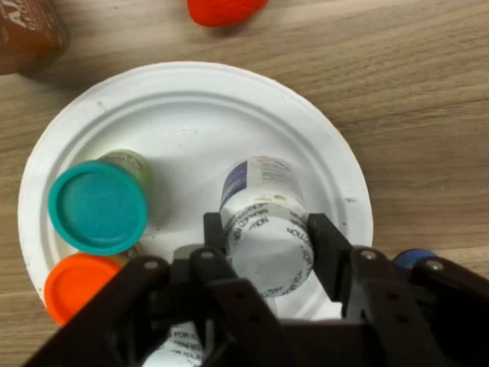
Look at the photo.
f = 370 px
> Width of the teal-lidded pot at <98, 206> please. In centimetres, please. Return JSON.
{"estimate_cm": 5.1}
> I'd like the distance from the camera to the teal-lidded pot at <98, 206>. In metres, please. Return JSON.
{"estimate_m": 0.191}
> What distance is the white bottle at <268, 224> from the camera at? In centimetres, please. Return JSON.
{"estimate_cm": 15.3}
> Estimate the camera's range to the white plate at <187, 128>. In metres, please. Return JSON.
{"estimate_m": 0.224}
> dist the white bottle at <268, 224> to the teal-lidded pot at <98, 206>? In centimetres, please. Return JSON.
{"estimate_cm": 8.8}
